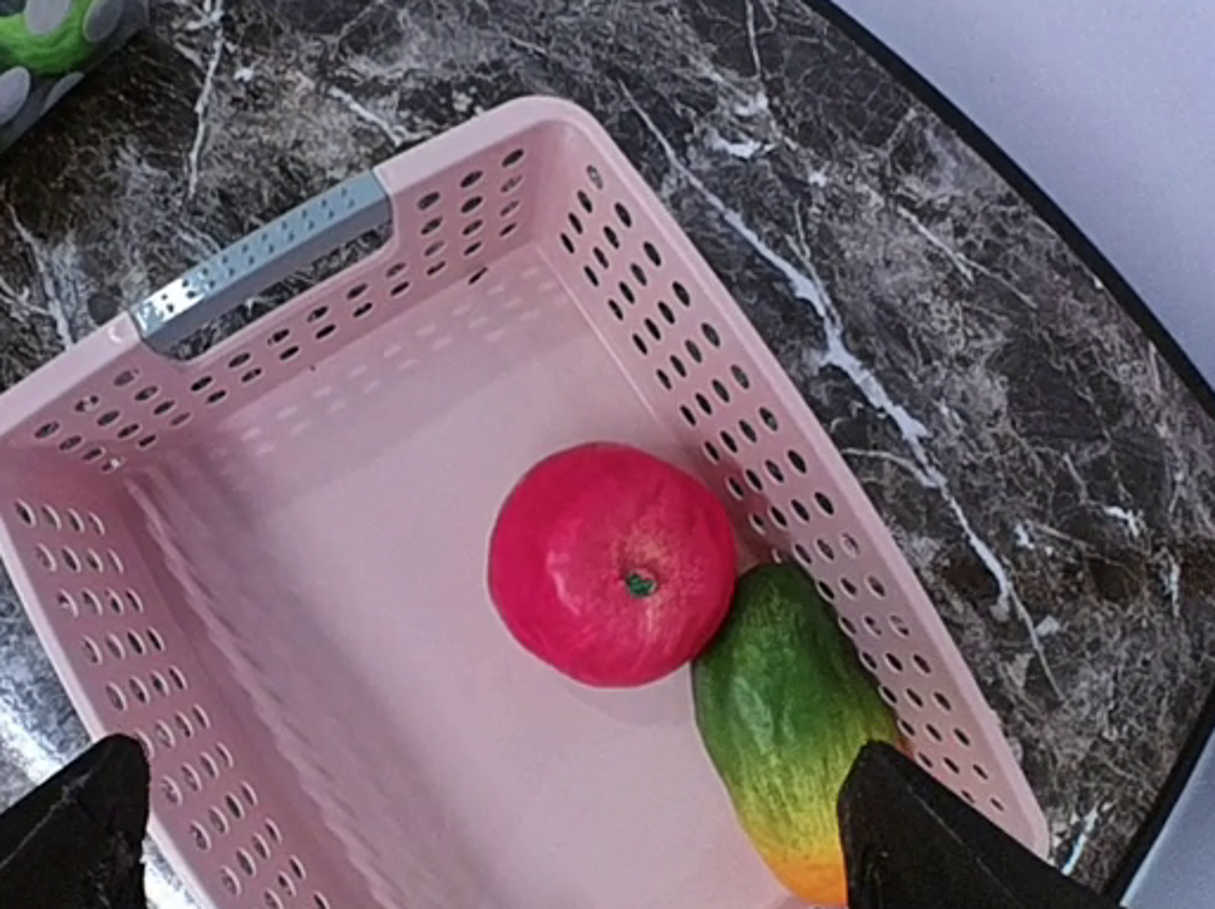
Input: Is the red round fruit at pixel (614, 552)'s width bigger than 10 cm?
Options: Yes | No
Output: No
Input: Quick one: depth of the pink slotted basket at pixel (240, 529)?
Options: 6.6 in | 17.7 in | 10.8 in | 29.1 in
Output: 10.8 in
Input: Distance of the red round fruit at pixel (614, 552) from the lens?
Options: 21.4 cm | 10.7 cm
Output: 21.4 cm
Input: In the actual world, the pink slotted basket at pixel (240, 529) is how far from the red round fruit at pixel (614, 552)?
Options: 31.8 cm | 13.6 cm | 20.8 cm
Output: 13.6 cm
